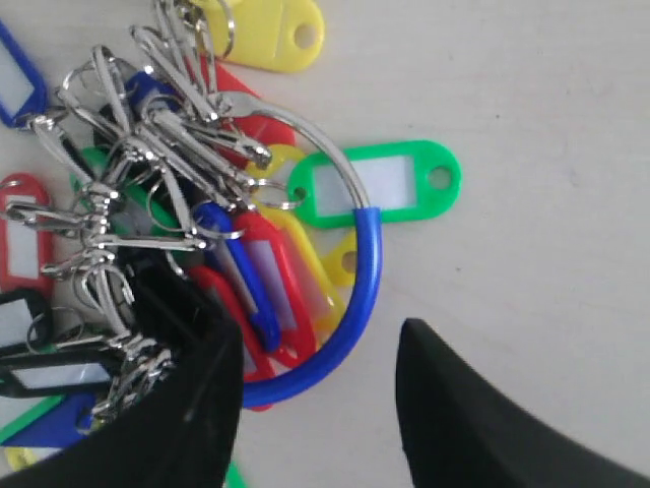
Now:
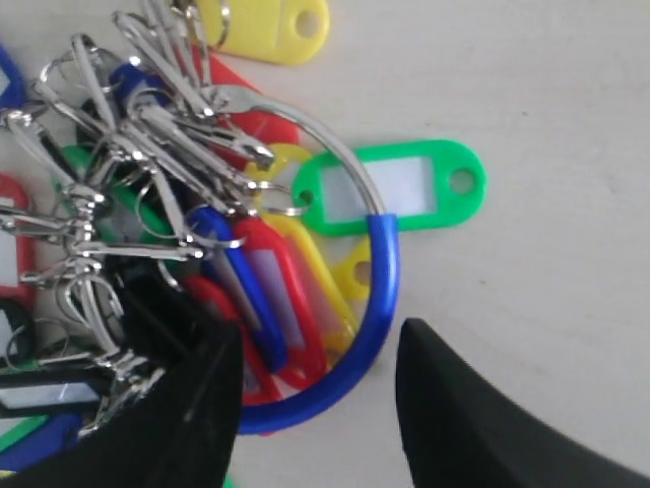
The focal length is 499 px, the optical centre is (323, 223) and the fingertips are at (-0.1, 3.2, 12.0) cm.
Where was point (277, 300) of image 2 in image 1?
[272, 286]
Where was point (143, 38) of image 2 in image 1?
[157, 49]
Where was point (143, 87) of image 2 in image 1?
[156, 94]
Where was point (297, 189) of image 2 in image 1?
[291, 186]
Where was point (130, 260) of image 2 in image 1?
[141, 251]
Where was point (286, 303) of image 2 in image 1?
[280, 289]
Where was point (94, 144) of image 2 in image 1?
[111, 146]
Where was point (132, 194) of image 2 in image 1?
[143, 191]
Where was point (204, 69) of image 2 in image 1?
[211, 77]
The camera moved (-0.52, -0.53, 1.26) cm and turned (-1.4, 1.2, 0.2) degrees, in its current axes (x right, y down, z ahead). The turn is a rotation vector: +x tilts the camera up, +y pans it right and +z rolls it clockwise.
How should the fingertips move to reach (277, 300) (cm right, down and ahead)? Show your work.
Match in image 1: (272, 286)
Lens distortion: small
Without the rotation = (272, 286) rotated by (1.4, -1.2, -0.2) degrees = (262, 274)
Shift in y = 274 - 300 = -26 px
Pixels from centre = 274 - 223 = 51 px
Depth = (focal length · move down - pixels from centre · move ahead) / shift = (499 · (-0.53) - 51 · 1.26) / (-26) = (-264.47 - 64.26) / (-26) = -328.73 / (-26) = 12.6 cm
Right of the camera = (x - centre x) · depth / focal length = (277 - 323) · 12.6 / 499 = -1.2 cm
Down from the camera = (y - centre y) · depth / focal length = (300 - 223) · 12.6 / 499 = 1.9 cm
Offset = (right, down, depth) - fingertips = (-1.2, 1.9, 12.6) - (-0.1, 3.2, 12.0) = (-1.1, -1.3, 0.6) cm
Would closing now pinch that exact spot? maybe
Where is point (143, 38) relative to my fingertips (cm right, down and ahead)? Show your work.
Match in image 1: (157, 49)
Lens distortion: small
Without the rotation = (157, 49) rotated by (1.4, -1.2, -0.2) degrees = (143, 34)
Shift in y = 34 - 38 = -4 px, too small to triangulate
Estimated depth ≈ 13.1 cm
Right of the camera = (x - centre x) · depth / focal length = (143 - 323) · 13.1 / 499 = -4.7 cm
Down from the camera = (y - centre y) · depth / focal length = (38 - 223) · 13.1 / 499 = -4.9 cm
Offset = (right, down, depth) - fingertips = (-4.7, -4.9, 13.1) - (-0.1, 3.2, 12.0) = (-4.6, -8.1, 1.1) cm
Would closing now pinch that exact spot? no
